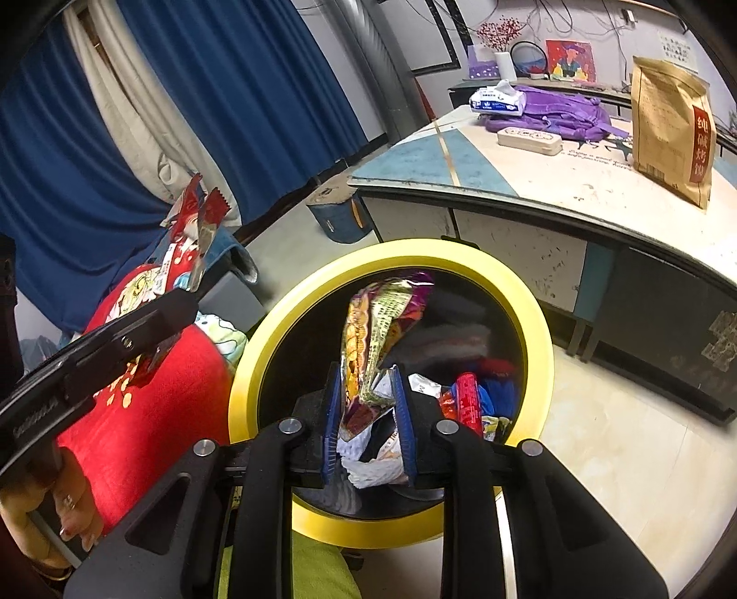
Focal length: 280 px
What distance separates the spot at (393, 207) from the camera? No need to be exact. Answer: ~68 cm
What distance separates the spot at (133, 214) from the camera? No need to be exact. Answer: ~122 cm
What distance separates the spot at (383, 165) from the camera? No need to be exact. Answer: ~69 cm
